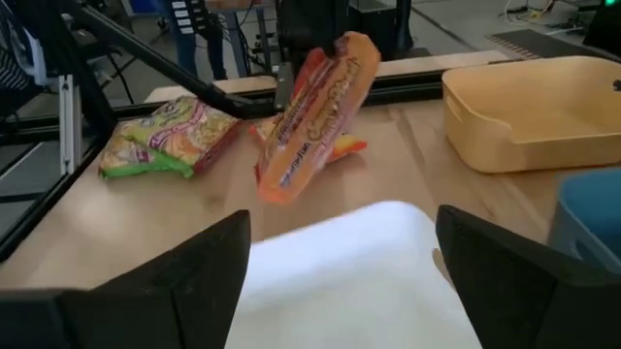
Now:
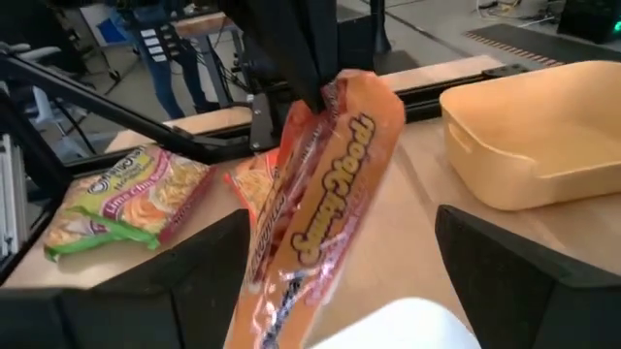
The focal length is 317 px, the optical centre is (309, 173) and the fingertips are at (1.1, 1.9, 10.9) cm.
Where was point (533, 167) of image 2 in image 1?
[509, 132]
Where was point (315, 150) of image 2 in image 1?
[324, 76]
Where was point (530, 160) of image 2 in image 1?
[507, 125]
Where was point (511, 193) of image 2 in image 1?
[490, 156]
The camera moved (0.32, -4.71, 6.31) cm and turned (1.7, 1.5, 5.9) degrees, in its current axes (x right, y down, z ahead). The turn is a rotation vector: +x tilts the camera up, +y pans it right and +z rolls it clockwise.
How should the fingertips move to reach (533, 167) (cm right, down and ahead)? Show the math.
Match in image 1: (509, 132)
Lens distortion: small
With the camera's turn undone = (509, 132) rotated by (-1.7, -1.5, -5.9) degrees = (492, 123)
Shift in y = 123 - 167 = -44 px
Pixels from centre = 123 - 173 = -50 px
Depth = (focal length × move down - pixels from centre × move ahead) / shift = (317 × (-4.71) - (-50) × 6.31) / (-44) = (-1493.07 - (-315.5)) / (-44) = -1177.57 / (-44) = 26.8 cm
Right of the camera ≈ 19.1 cm
Down from the camera ≈ -0.5 cm
From the fingertips = (right, down, depth) - fingertips = (19.1, -0.5, 26.8) - (1.1, 1.9, 10.9) = (18.0, -2.4, 15.9) cm
Between the fingers? no
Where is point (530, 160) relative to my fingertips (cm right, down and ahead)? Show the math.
Match in image 1: (507, 125)
Lens distortion: small
With the camera's turn undone = (507, 125) rotated by (-1.7, -1.5, -5.9) degrees = (489, 116)
Shift in y = 116 - 160 = -44 px
Pixels from centre = 116 - 173 = -57 px
Depth = (focal length × move down - pixels from centre × move ahead) / shift = (317 × (-4.71) - (-57) × 6.31) / (-44) = (-1493.07 - (-359.67)) / (-44) = -1133.4 / (-44) = 25.8 cm
Right of the camera ≈ 18.3 cm
Down from the camera ≈ -1.1 cm
From the fingertips = (right, down, depth) - fingertips = (18.3, -1.1, 25.8) - (1.1, 1.9, 10.9) = (17.2, -3.0, 14.9) cm
Between the fingers? no
